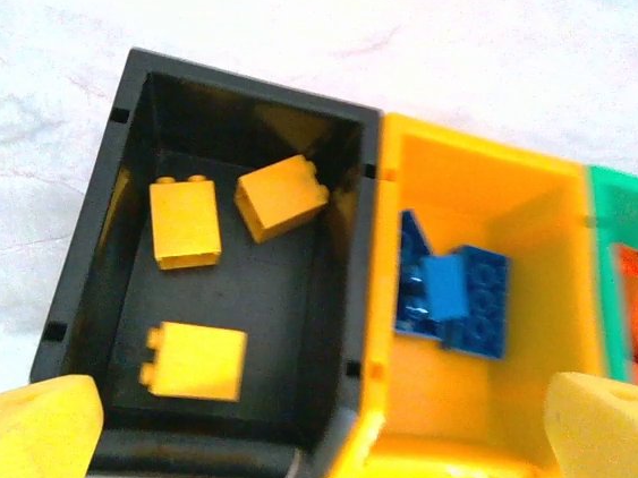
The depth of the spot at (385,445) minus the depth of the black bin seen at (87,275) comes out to 6 centimetres.
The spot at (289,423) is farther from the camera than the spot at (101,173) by 6 centimetres.
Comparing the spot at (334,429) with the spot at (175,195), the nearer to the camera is the spot at (334,429).
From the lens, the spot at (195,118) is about 23 centimetres away.
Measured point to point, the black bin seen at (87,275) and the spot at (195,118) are 10 centimetres apart.
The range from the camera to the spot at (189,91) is 21 centimetres.
